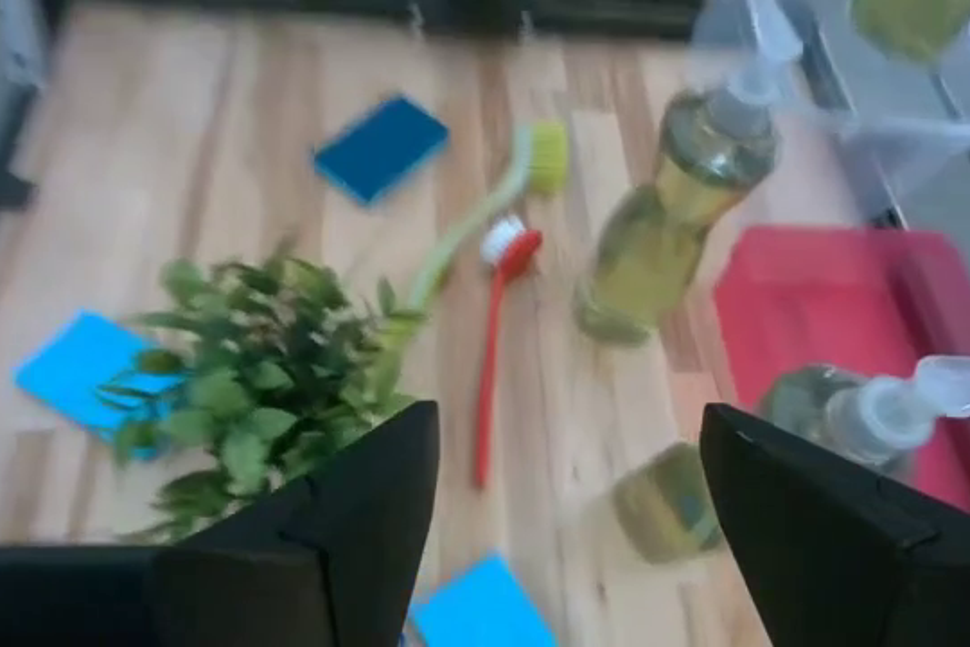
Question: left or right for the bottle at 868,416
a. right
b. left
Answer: a.

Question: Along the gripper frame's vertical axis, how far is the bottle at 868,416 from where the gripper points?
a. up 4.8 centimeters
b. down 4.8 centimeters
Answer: b.

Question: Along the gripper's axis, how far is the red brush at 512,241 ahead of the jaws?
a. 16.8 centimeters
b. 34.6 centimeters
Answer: b.

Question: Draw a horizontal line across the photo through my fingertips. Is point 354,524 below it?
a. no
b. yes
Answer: b.

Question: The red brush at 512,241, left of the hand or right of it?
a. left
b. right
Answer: a.

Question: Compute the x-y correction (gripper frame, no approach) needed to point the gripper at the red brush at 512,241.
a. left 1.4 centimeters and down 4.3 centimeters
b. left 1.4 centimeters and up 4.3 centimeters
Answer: a.

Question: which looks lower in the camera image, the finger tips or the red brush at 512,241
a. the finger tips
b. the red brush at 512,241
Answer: a.

